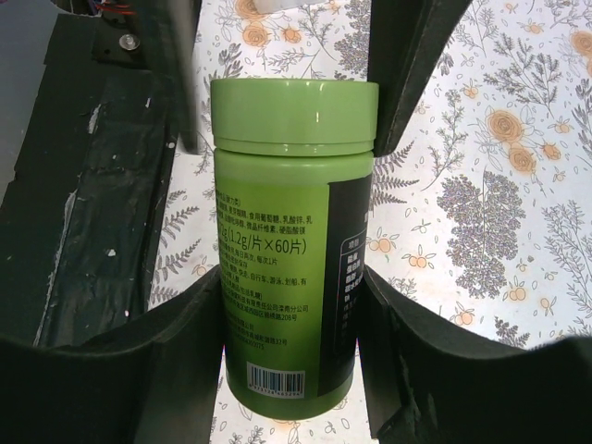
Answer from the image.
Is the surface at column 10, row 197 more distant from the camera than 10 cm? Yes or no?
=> Yes.
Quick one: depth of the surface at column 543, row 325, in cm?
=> Around 32.1 cm.
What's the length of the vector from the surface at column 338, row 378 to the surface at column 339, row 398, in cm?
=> Around 1.0 cm.
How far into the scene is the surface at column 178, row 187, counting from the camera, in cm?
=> Around 32.3 cm.
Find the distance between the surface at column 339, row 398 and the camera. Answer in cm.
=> Around 12.7 cm.
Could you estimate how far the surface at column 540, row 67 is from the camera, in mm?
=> Around 418 mm.
